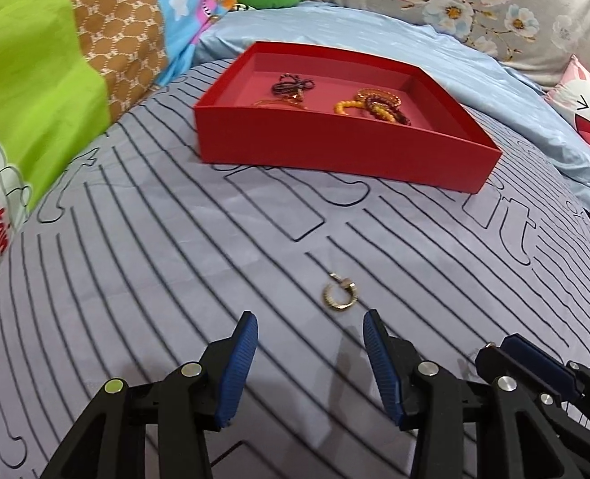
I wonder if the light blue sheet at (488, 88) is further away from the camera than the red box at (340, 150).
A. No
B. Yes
B

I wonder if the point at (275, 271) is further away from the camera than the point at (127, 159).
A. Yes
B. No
B

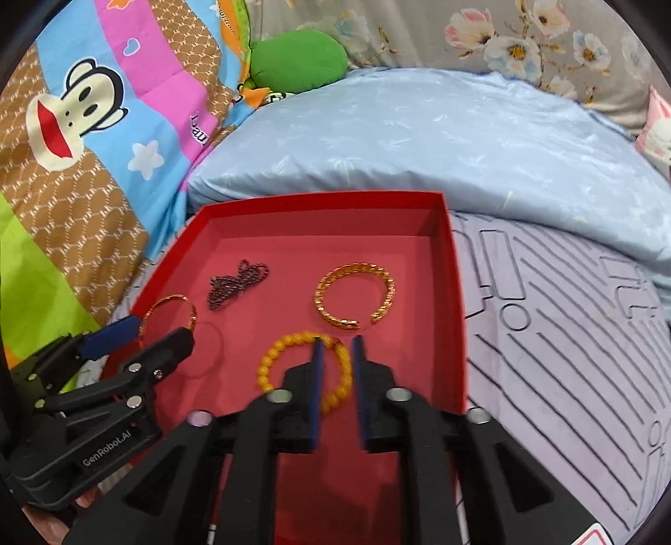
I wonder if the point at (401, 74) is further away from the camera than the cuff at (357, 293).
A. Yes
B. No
A

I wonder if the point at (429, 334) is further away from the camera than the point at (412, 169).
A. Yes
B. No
B

